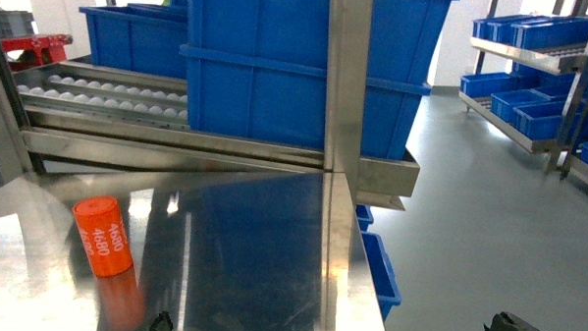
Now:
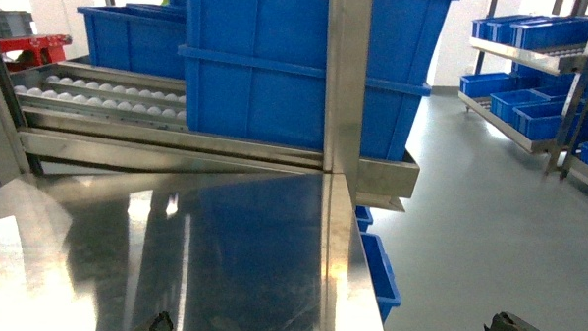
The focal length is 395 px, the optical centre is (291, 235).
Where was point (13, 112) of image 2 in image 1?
[16, 111]
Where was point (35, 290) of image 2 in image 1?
[39, 287]
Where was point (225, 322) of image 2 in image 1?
[226, 319]
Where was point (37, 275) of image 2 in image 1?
[40, 272]
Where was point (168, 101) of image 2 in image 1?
[169, 101]
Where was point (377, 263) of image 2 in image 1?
[377, 262]
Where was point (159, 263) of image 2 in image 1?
[161, 261]
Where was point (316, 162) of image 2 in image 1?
[317, 161]
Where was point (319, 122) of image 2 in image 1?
[320, 121]
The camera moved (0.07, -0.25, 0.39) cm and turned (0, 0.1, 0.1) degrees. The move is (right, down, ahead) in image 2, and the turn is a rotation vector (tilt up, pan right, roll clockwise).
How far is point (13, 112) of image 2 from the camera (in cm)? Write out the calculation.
Match in image 1: (16, 111)
Lens distortion: small
Corrected for the turn = (16, 111) rotated by (0, -0.1, -0.1) degrees = (15, 111)
Shift in x = 15 - 13 = 2 px, too small to triangulate
Estimated depth: about 71.9 cm
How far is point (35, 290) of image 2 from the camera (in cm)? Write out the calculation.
Match in image 1: (39, 287)
Lens distortion: small
Corrected for the turn = (39, 287) rotated by (0, -0.1, -0.1) degrees = (38, 287)
Shift in x = 38 - 35 = 3 px, too small to triangulate
Estimated depth: about 44.3 cm
